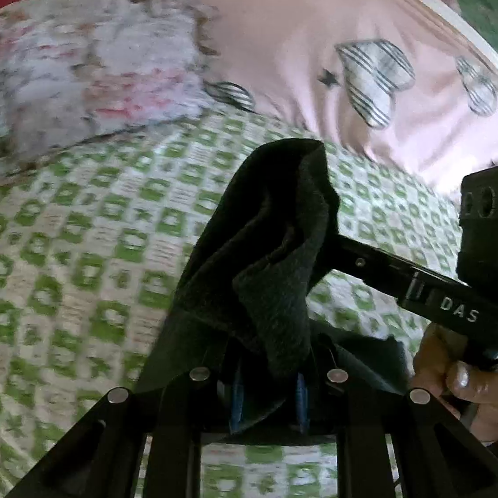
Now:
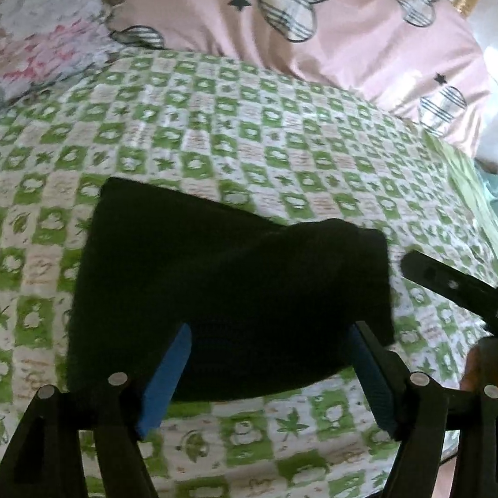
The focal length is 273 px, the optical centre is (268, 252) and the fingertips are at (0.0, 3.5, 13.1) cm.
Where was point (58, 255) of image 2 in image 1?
[163, 320]
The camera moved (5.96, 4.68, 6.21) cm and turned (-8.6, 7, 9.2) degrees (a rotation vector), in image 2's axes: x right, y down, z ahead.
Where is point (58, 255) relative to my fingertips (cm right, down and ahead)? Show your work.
Same point in image 1: (163, 320)
Lens distortion: too large to triangulate
Depth by eye ≈ 19.1 cm
Right of the camera ≈ -18.8 cm
Down from the camera ≈ 0.2 cm
From the fingertips = (right, down, depth) - fingertips = (-18.8, 0.2, 19.1) - (0.0, 3.5, 13.1) = (-18.8, -3.3, 6.0) cm
Would the fingertips close on that exact spot? no
